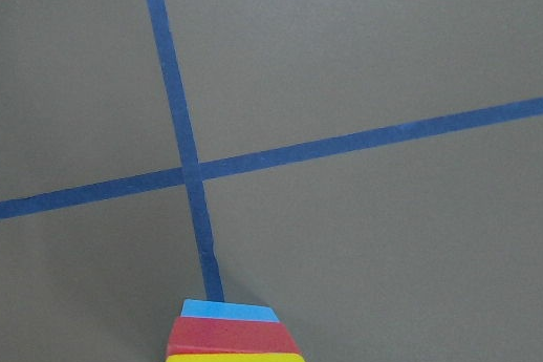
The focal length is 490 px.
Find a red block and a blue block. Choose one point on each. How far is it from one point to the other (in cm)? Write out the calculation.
Red block: pixel (194, 335), depth ≈ 20.4 cm
Blue block: pixel (194, 309), depth ≈ 25.4 cm
Gap in the image plane ≈ 0.3 cm
Depth gap = 25.4 - 20.4 = 5.0 cm
Total distance = sqrt(gap in the image plane^2 + depth gap^2) = sqrt(0.3^2 + 5.0^2) = 5.0 cm
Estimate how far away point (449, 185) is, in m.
0.281
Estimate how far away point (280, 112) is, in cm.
28.1
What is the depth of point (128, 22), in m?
0.281
